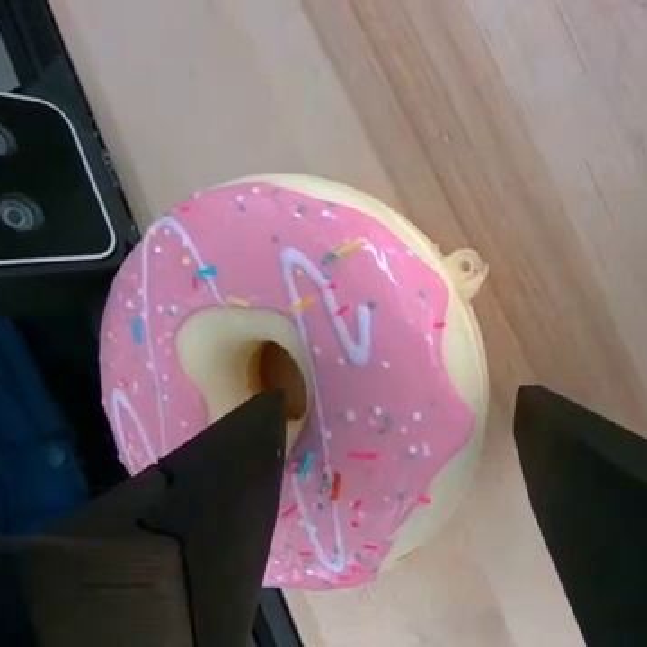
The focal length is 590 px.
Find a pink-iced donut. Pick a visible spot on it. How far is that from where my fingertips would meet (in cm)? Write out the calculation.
Where the fingertips would meet: pixel (416, 419), depth ~ 10.9 cm
Pink-iced donut: pixel (283, 266), depth ~ 9.8 cm
Ahead = object depth - fingertip depth = 9.8 - 10.9 = -1.1 cm
Right of the fingertips ~ -2.3 cm
Down from the fingertips ~ -2.7 cm
Straight-line distance = sqrt(ahead**2 + right**2 + down**2) = sqrt((-1.1)**2 + (-2.3)**2 + (-2.7)**2) = 3.7 cm
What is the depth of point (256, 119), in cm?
13.3
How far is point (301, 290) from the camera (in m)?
0.097
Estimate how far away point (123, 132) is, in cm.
15.0
